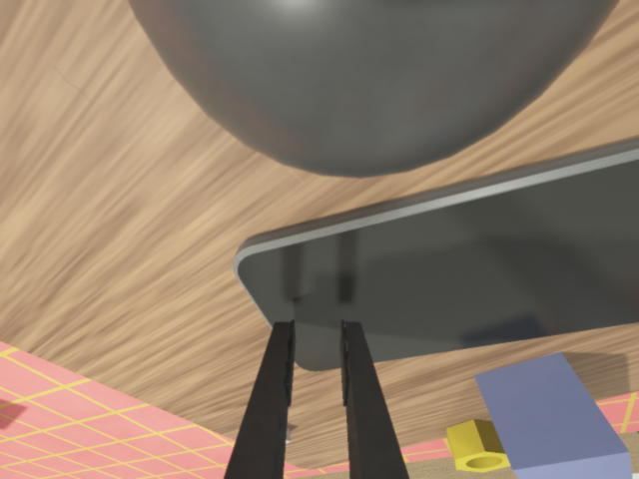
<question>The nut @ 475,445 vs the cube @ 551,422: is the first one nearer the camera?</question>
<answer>No.</answer>
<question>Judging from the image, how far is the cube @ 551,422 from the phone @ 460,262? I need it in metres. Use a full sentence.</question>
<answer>Measured in 3D, the distance from the cube @ 551,422 to the phone @ 460,262 is 0.089 metres.</answer>
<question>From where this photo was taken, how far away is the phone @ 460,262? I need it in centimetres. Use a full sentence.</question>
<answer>The phone @ 460,262 is at a depth of 9.5 centimetres.</answer>
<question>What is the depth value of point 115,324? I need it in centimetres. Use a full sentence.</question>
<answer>The depth of point 115,324 is 13.1 centimetres.</answer>
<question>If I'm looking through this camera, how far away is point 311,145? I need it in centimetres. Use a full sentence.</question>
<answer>The range from the camera to point 311,145 is 3.1 centimetres.</answer>
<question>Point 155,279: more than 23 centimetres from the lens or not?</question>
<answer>No.</answer>
